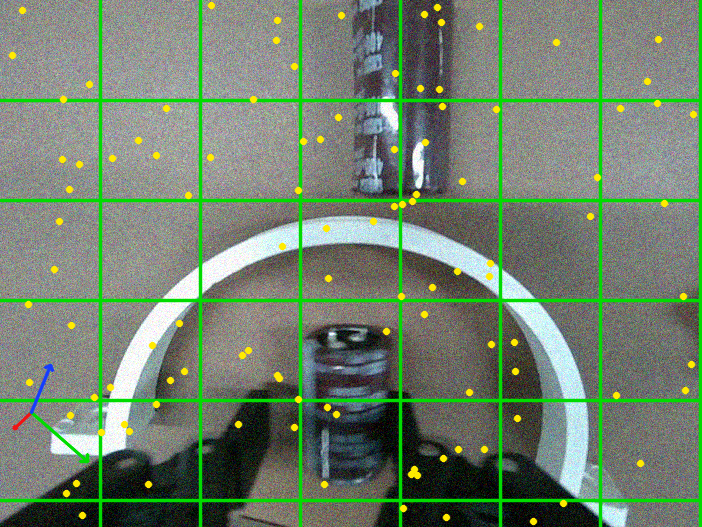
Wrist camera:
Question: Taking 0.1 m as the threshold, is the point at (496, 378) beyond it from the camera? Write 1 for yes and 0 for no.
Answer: 1

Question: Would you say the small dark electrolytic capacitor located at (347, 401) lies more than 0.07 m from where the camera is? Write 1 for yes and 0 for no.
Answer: 1

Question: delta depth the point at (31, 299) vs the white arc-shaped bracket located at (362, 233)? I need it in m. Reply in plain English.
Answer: The depth of the point at (31, 299) exceeds that of the white arc-shaped bracket located at (362, 233) by 0.029 m.

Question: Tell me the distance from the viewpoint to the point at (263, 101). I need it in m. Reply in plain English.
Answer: The depth of the point at (263, 101) is 0.142 m.

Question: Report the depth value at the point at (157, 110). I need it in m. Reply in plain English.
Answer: The point at (157, 110) sits 0.142 m from the camera.

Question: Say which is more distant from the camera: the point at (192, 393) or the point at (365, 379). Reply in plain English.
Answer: Of the point at (192, 393) and the point at (365, 379), the camera is farther from the point at (192, 393).

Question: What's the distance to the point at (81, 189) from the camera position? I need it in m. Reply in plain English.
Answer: Seen from the camera, the point at (81, 189) lies at a depth of 0.147 m.

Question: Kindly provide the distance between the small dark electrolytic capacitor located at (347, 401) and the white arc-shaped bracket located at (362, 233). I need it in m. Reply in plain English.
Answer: The straight-line distance between the small dark electrolytic capacitor located at (347, 401) and the white arc-shaped bracket located at (362, 233) is 0.052 m.

